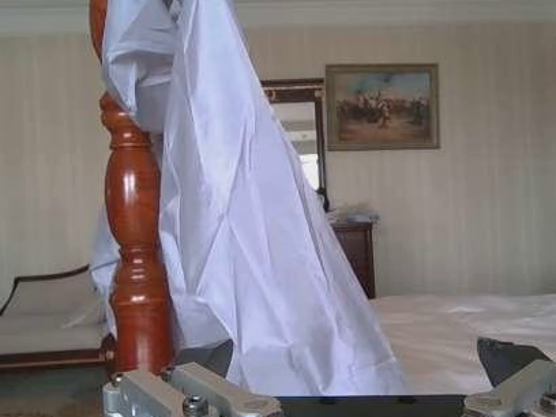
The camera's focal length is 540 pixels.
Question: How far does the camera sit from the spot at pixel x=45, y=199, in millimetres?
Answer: 3866 millimetres

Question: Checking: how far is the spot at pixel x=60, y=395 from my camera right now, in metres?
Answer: 3.140 metres

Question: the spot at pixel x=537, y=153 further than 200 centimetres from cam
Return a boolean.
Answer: true

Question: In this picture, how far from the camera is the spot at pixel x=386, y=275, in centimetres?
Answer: 382.6 centimetres

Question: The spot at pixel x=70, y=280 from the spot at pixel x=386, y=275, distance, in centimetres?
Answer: 218.7 centimetres

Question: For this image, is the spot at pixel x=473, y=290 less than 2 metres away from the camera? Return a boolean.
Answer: false

